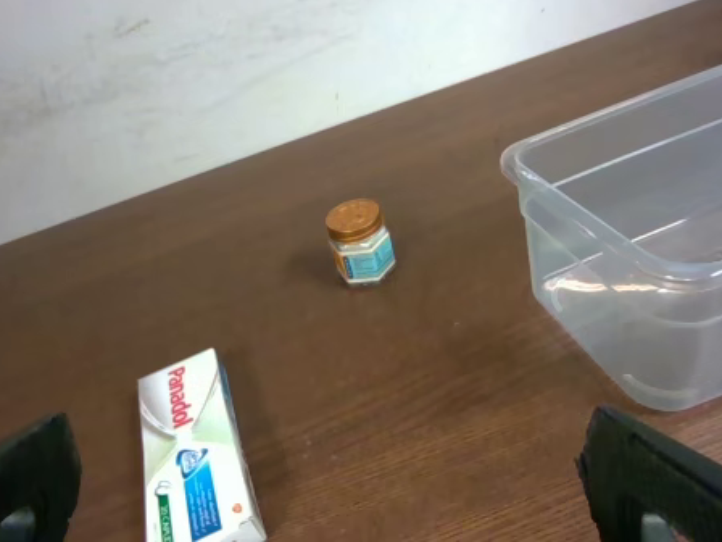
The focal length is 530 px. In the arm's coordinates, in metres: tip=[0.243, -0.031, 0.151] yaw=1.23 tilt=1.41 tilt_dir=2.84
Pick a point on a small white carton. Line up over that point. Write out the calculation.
Small white carton: at (199, 494)
Where the gripper would land: below the picture
Gap right in the picture ~ -0.100 m
Gap up in the picture ~ 0.077 m
Picture right, in the arm's axes = (cos(yaw), sin(yaw)) = (cos(1.23), sin(1.23)) = (0.334, 0.942)
Picture up, in the arm's axes = (-sin(yaw), cos(yaw)) = (-0.942, 0.334)
Move = gap right * picture right + gap up * picture up = -0.100 * (0.334, 0.942) + 0.077 * (-0.942, 0.334) = (-0.106, -0.068) m
Target = tip + move = (0.243, -0.031) + (-0.106, -0.068) = (0.137, -0.099) m
Distance to move = sqrt((-0.106)**2 + (-0.068)**2) = 0.126 m
Lined up to begin with (within 0.02 m)? 0.126 >= 0.02, so no
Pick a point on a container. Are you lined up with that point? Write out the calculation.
Container: at (685, 187)
Where the gripper would land: below the picture
Gap right in the picture ~ 0.197 m
Gap up in the picture ~ 0.234 m
Picture right, in the arm's axes = (cos(yaw), sin(yaw)) = (cos(1.23), sin(1.23)) = (0.334, 0.942)
Picture up, in the arm's axes = (-sin(yaw), cos(yaw)) = (-0.942, 0.334)
Move = gap right * picture right + gap up * picture up = 0.197 * (0.334, 0.942) + 0.234 * (-0.942, 0.334) = (-0.155, 0.264) m
Target = tip + move = (0.243, -0.031) + (-0.155, 0.264) = (0.088, 0.233) m
Distance to move = sqrt((-0.155)**2 + 0.264**2) = 0.306 m
Lined up (within 0.02 m)? 0.306 >= 0.02, so no
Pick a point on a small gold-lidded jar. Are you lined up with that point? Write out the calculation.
Small gold-lidded jar: at (360, 237)
Where the gripper would land: below the picture
Gap right in the picture ~ -0.013 m
Gap up in the picture ~ 0.242 m
Picture right, in the arm's axes = (cos(yaw), sin(yaw)) = (cos(1.23), sin(1.23)) = (0.334, 0.942)
Picture up, in the arm's axes = (-sin(yaw), cos(yaw)) = (-0.942, 0.334)
Move = gap right * picture right + gap up * picture up = -0.013 * (0.334, 0.942) + 0.242 * (-0.942, 0.334) = (-0.232, 0.069) m
Target = tip + move = (0.243, -0.031) + (-0.232, 0.069) = (0.011, 0.038) m
Distance to move = sqrt((-0.232)**2 + 0.069**2) = 0.242 m
Lined up (within 0.02 m)? 0.242 >= 0.02, so no
